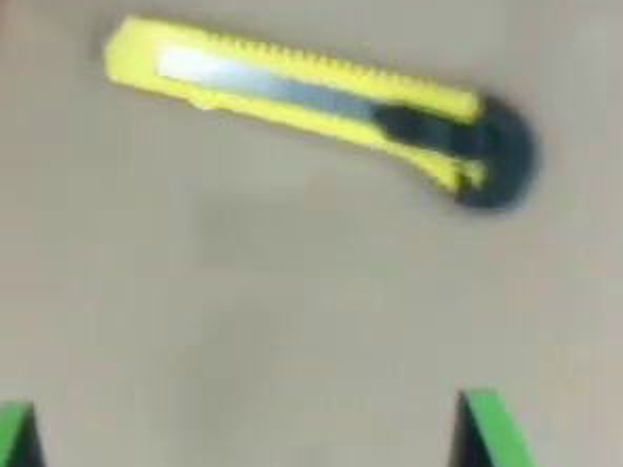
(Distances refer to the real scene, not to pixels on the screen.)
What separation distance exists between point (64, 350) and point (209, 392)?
61 mm

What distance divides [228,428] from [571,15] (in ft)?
0.671

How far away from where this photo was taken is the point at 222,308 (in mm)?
284

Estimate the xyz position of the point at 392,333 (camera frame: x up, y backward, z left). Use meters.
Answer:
(-0.038, -0.285, -0.031)

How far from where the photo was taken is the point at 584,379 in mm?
290

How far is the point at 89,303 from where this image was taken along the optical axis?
0.286 meters

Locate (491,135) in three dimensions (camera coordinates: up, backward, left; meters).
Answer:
(0.031, -0.244, -0.059)

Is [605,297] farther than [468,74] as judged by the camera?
Yes

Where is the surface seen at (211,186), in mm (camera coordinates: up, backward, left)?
(17, -265, 35)

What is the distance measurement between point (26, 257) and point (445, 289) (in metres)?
0.159

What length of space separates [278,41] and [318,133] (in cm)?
3.4

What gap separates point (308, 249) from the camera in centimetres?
27.3

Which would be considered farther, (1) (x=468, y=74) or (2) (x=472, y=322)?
(2) (x=472, y=322)

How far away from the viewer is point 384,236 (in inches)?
10.63

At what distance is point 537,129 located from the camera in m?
0.253

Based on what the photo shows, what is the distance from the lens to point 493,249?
270mm

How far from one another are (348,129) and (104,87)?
0.279 ft

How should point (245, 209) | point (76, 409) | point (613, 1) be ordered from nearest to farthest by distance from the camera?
1. point (613, 1)
2. point (245, 209)
3. point (76, 409)

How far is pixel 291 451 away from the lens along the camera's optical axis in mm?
308

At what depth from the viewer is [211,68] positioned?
0.244 metres

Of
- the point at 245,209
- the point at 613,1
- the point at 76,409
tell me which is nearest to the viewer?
the point at 613,1

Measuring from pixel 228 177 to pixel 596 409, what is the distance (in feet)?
0.578
